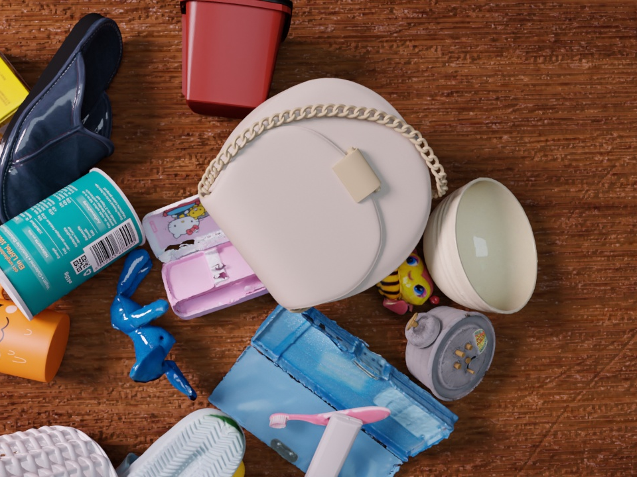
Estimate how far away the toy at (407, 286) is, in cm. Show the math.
Opposite edges: (414, 249), (434, 304)
Actual size parallel to the image plane ≈ 6.7 cm
Apparent size = √((434 - 414)² + (304 - 249)²) = 59 px
Focal length ≈ 610 px
Depth = focal length × actual size / apparent size = 610 × 6.7 / 59 = 69.3 cm
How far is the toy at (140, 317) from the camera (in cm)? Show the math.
Opposite edges: (143, 249), (190, 399)
Actual size parallel to the image plane ≈ 17.3 cm
Apparent size = √((190 - 143)² + (399 - 249)²) = 157 px
Depth = focal length × actual size / apparent size = 610 × 17.3 / 157 = 67.2 cm
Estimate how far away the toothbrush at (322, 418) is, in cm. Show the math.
Opposite edges: (269, 422), (390, 413)
Actual size parallel to the image plane ≈ 13.3 cm
Apparent size = √((390 - 269)² + (422 - 413)²) = 121 px
Depth = focal length × actual size / apparent size = 610 × 13.3 / 121 = 67.0 cm
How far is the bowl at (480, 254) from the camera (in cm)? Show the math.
Opposite edges: (480, 177), (480, 311)
Actual size parallel to the image plane ≈ 15.1 cm
Apparent size = 311 - 177 = 134 px
Depth = focal length × actual size / apparent size = 610 × 15.1 / 134 = 68.7 cm
